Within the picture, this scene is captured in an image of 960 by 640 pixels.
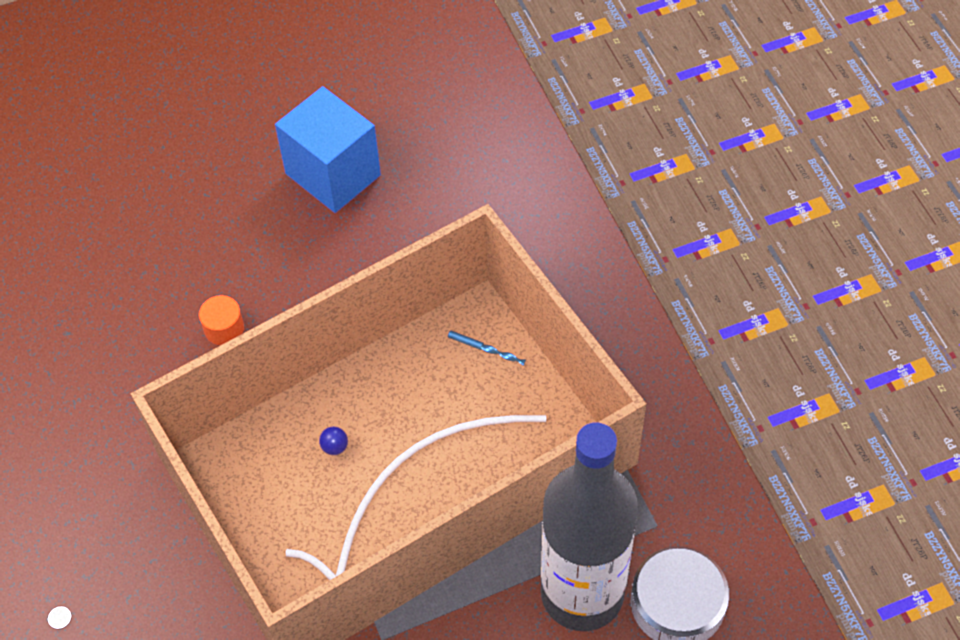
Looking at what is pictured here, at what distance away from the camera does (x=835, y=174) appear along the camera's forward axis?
8.061 feet

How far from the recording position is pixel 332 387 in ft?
4.991

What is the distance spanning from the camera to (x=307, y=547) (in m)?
1.433

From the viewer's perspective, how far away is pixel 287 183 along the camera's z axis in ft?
5.433

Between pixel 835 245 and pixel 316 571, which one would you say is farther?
pixel 835 245

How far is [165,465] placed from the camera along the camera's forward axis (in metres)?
1.462

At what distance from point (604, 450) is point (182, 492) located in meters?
0.467

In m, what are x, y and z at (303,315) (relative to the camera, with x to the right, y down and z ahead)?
(-0.164, -0.004, 1.437)

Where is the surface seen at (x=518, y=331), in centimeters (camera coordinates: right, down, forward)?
(3.8, 1.1, 155.0)

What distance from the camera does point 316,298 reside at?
1.437 metres

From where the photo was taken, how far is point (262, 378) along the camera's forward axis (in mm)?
1480

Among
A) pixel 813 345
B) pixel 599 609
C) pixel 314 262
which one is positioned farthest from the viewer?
pixel 813 345

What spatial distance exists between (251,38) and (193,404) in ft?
1.676

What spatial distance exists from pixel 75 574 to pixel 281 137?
0.487 metres

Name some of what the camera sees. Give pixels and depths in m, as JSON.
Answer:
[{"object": "box", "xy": [328, 149], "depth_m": 1.571}]

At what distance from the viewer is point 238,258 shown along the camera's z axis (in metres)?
1.607

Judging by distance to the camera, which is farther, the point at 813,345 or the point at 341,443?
the point at 813,345

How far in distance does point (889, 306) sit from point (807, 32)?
21.59 inches
